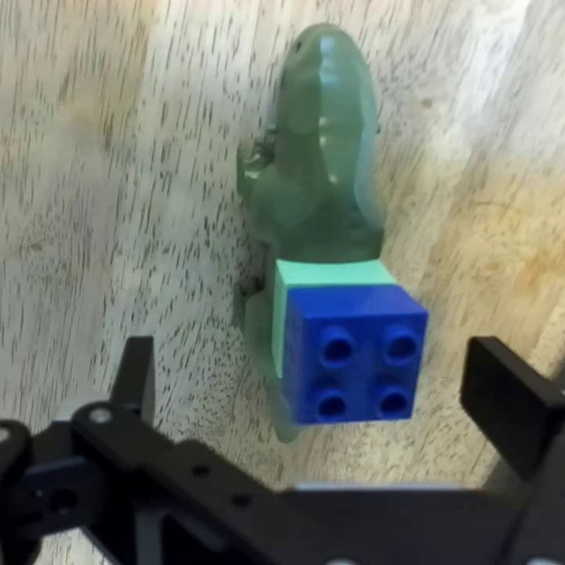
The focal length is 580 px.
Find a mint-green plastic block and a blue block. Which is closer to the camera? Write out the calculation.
Mint-green plastic block: pixel (299, 275), depth: about 17.0 cm
Blue block: pixel (355, 326), depth: about 14.7 cm
Depths: 14.7 < 17.0
Answer: blue block
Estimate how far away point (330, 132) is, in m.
0.168
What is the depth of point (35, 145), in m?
0.207
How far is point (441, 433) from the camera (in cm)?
27.7
